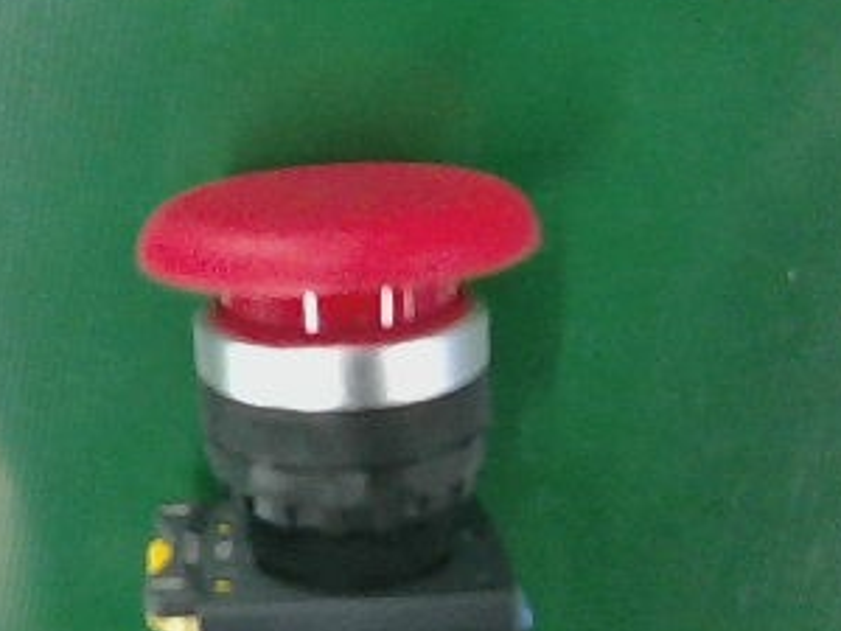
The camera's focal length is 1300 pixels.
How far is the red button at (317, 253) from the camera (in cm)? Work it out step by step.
Physical span ≈ 4.0 cm
Edges: (141, 258), (533, 247)
Span in pixels = √((533 − 141)² + (258 − 247)²) = 392 px
Distance from the camera = focal length × physical span / span in pixels = 1300 × 4.0 / 392 = 13.3 cm
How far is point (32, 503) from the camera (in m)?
0.15
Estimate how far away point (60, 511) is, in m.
0.15
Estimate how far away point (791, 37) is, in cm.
14.4
